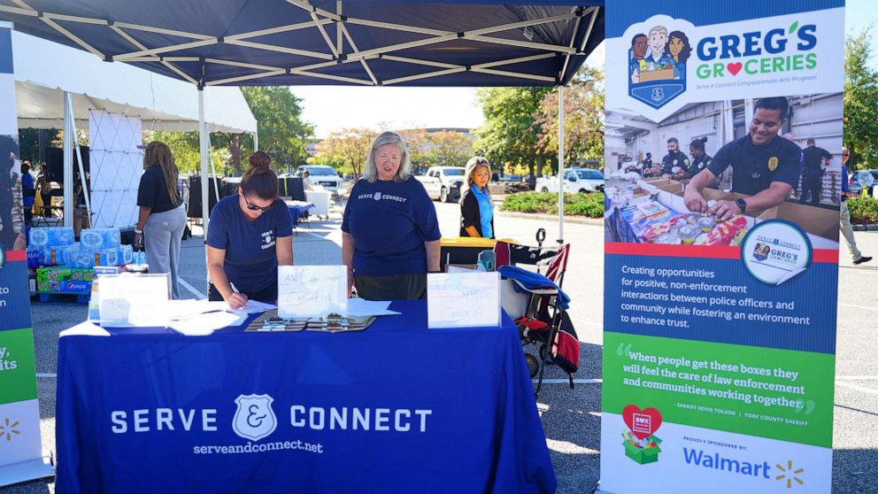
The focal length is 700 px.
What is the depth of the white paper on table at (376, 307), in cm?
302.5
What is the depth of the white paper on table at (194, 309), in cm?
305.8
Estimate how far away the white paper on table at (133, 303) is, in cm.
269.9
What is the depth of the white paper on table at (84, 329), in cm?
264.1
